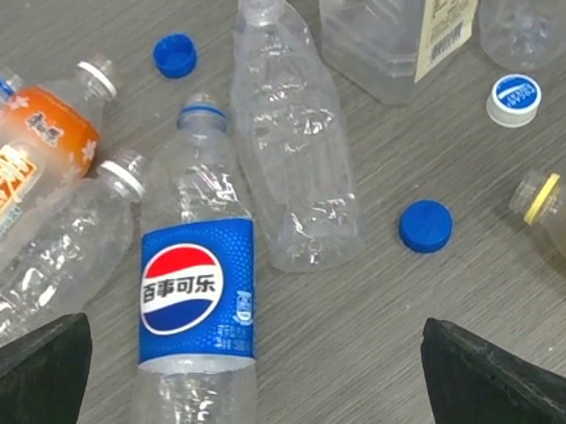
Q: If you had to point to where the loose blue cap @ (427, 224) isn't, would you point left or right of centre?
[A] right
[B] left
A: [B]
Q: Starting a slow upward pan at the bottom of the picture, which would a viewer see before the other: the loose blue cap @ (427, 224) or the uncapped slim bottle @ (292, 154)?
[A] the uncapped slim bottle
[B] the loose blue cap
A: [B]
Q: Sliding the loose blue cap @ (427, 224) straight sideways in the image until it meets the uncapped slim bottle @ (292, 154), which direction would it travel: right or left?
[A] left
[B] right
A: [A]
